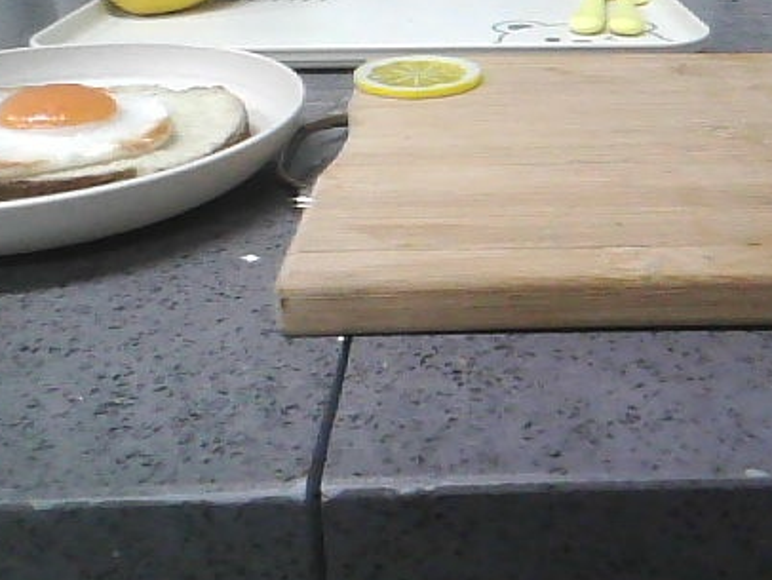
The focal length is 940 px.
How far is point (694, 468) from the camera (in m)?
0.21
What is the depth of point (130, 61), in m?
0.44
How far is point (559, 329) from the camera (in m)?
0.26
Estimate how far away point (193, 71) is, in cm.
43.6
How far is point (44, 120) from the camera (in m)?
0.34
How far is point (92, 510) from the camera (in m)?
0.20
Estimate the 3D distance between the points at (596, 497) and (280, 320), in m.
0.10
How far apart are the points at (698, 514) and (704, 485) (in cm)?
0.8
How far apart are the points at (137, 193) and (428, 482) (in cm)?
14.4
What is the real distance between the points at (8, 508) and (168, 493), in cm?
3.4
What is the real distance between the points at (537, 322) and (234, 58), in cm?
23.6
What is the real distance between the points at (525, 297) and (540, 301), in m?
0.004
